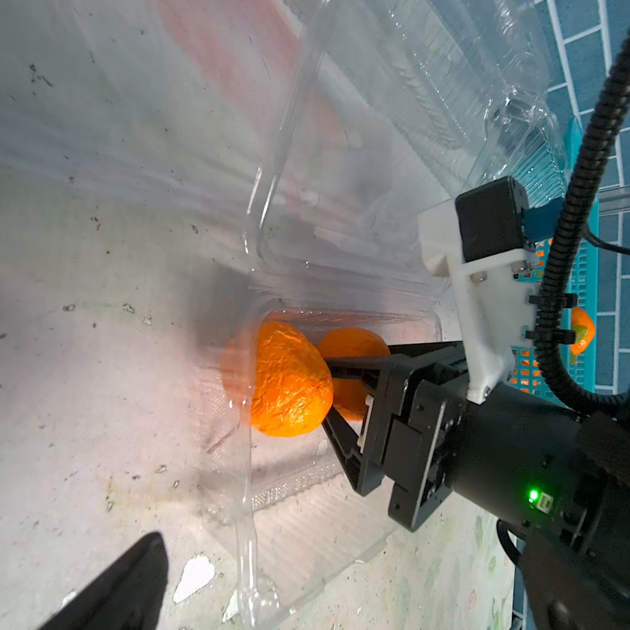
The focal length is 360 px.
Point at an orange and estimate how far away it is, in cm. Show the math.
Pixel: (293, 376)
Edges: (256, 377), (332, 384)
Apparent span = √((332 − 256)² + (384 − 377)²) = 76 px
Actual span ≈ 3.6 cm
Distance from the camera = focal length × actual span ÷ apparent span = 360 × 3.6 ÷ 76 = 17.1 cm
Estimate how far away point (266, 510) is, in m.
0.213
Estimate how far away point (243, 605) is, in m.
0.202
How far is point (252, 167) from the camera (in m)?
0.202
